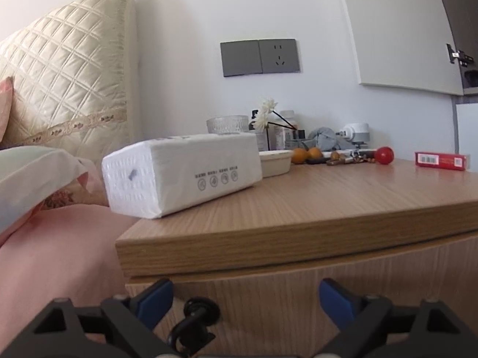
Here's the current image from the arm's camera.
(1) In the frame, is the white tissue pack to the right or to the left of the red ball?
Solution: left
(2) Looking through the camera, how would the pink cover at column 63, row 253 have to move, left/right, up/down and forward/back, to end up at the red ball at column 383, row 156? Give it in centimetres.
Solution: 40.5 cm right, 13.4 cm up, 13.9 cm forward
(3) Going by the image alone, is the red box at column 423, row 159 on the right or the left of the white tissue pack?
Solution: right
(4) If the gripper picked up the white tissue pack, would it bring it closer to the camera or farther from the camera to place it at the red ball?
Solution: farther
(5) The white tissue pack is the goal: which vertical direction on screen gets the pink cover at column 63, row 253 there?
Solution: up
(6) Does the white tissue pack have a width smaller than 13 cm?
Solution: yes
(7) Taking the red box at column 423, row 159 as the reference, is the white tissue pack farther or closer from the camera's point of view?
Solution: closer
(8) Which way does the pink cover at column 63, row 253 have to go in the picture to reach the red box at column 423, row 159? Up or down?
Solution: up
